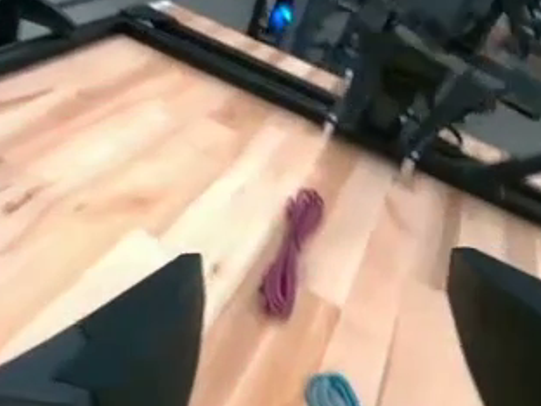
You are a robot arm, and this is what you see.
### Of the spot at 326,118 and the spot at 65,7, which lies nearer to the camera?
the spot at 326,118

### Depth to the spot at 304,136, please. Measure in inches.
approx. 26.6 inches

### In this picture, how far from the camera is the spot at 396,106? Measure in inches.
approx. 26.6 inches

### Nearer to camera: the spot at 377,118, or the spot at 271,337?
the spot at 271,337

### Tell me the distance from the camera to the spot at 132,370. Measure in inches.
approx. 2.7 inches

### What's the as-the-crow-flies distance from the spot at 271,337 to the spot at 326,118? Measure in inches.
approx. 14.5 inches

